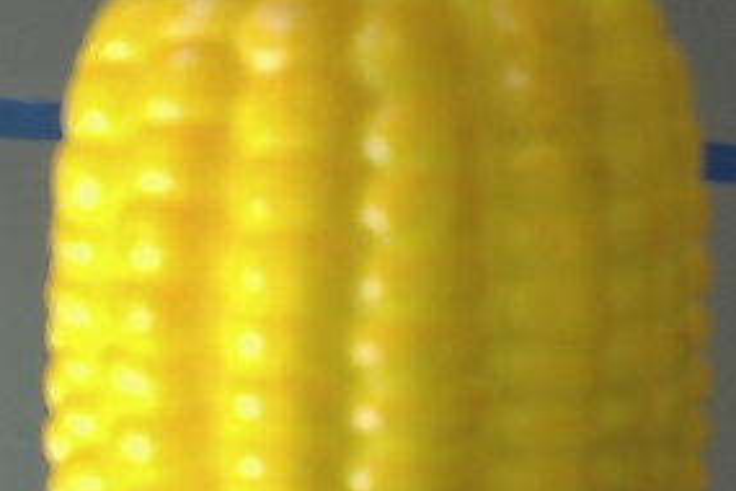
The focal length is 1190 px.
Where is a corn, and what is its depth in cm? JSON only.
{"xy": [375, 293], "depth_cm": 8.4}
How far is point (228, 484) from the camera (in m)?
0.087
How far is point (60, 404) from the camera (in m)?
0.095
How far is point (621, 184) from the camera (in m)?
0.088
